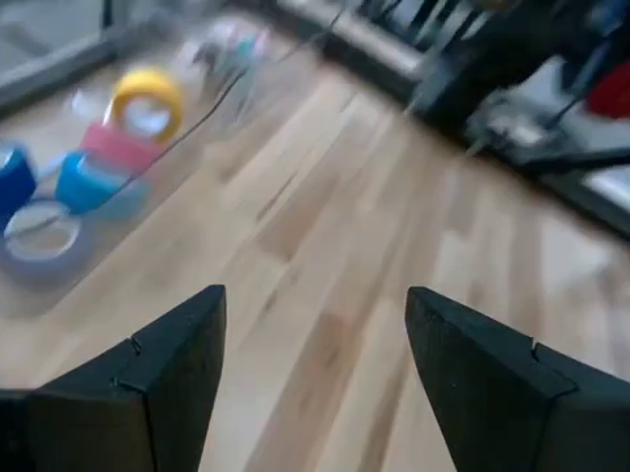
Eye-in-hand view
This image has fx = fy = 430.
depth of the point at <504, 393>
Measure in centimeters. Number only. 7
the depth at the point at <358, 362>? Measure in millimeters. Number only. 351
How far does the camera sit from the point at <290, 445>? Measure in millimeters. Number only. 288
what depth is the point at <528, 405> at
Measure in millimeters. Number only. 65
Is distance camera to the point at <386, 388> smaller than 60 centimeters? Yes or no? yes
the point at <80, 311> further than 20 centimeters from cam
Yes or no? yes
